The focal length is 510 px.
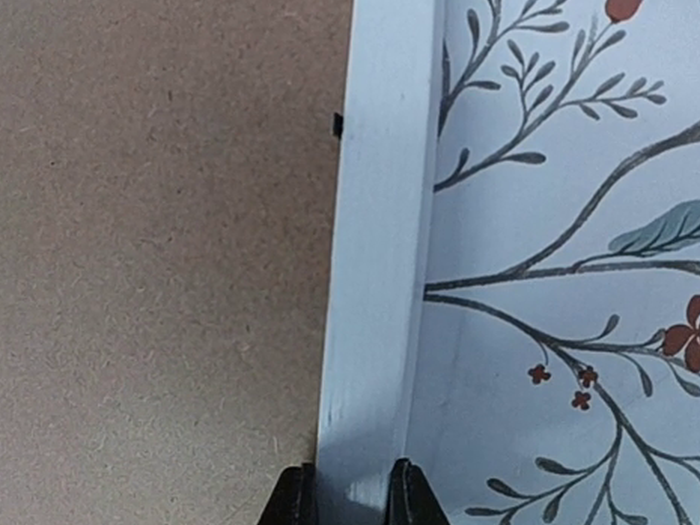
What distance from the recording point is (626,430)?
9.2 centimetres

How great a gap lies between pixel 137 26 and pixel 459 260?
0.307 ft

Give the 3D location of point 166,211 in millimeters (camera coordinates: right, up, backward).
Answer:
(-42, 11, -111)

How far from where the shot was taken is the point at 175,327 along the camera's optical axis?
0.371 ft

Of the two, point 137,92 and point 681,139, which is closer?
point 681,139

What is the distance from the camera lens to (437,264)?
10.0 centimetres

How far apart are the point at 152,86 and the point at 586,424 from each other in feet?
0.397

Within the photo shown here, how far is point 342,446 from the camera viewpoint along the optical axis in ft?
0.321

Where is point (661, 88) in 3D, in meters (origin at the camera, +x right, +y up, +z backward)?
(0.062, 0.033, -0.084)

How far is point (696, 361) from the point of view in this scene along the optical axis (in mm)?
87

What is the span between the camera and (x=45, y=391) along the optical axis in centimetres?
12.6

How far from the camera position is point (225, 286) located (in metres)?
0.109

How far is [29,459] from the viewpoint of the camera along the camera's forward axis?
131mm

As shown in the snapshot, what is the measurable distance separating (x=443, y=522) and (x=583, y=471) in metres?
0.041

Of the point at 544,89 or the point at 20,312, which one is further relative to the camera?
the point at 20,312

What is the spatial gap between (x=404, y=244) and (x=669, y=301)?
0.054 m

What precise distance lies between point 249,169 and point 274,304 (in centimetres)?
2.9

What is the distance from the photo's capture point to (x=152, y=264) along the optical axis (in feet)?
0.371

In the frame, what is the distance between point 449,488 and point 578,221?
62 mm

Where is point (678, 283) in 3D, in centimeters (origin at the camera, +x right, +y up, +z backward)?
(6.4, -0.5, -8.7)
